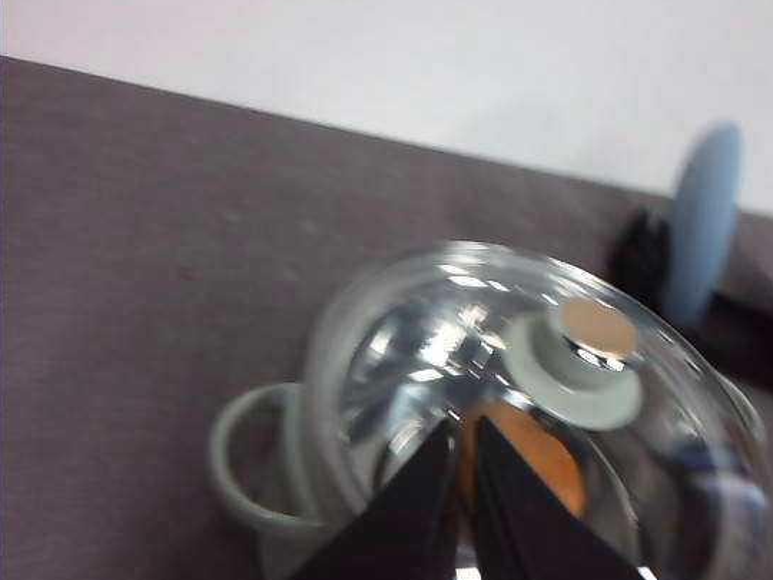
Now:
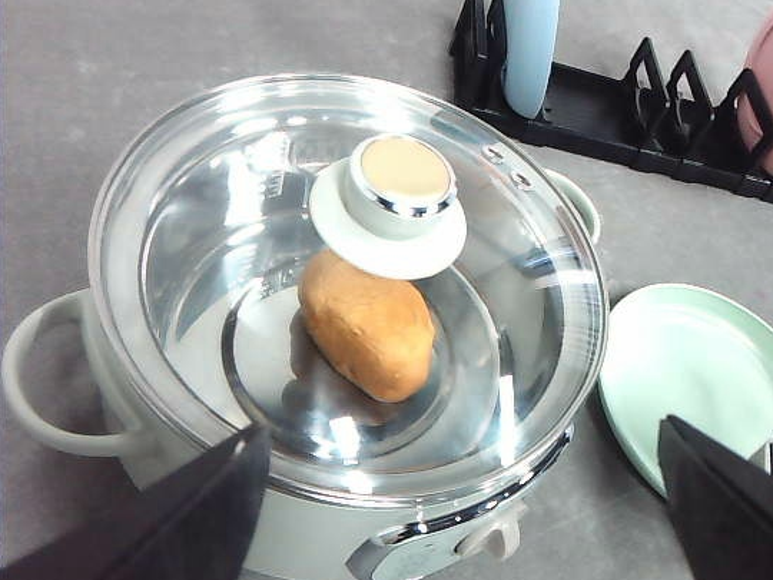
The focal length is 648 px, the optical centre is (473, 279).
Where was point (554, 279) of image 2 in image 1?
[711, 473]
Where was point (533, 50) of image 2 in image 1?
[695, 269]
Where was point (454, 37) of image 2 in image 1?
[616, 255]
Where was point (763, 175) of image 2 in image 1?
out of view
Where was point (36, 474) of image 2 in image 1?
[181, 560]
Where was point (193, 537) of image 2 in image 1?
on the gripper
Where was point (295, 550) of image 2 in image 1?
out of view
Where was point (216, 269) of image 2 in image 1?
[387, 402]
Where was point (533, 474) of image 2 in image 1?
out of view
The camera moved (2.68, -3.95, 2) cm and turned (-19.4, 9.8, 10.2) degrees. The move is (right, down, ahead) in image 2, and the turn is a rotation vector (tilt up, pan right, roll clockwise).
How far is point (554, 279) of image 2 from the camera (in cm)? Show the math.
Same point in image 1: (711, 473)
Lens distortion: small
With the camera's turn undone = (711, 473) rotated by (19.4, -9.8, -10.2) degrees = (595, 213)
Shift in y = 213 − 279 = -66 px
Pixels from centre = 213 − 279 = -66 px
Depth = (focal length × move down − pixels from centre × move ahead) ÷ shift = (648 × (-3.95) − (-66) × 2) ÷ (-66) = (-2559.6 − (-132)) ÷ (-66) = -2427.6 ÷ (-66) = 36.8 cm
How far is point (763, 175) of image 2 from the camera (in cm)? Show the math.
Same point in image 1: out of view, so can't triangulate
Estimated depth ≈ 68.3 cm
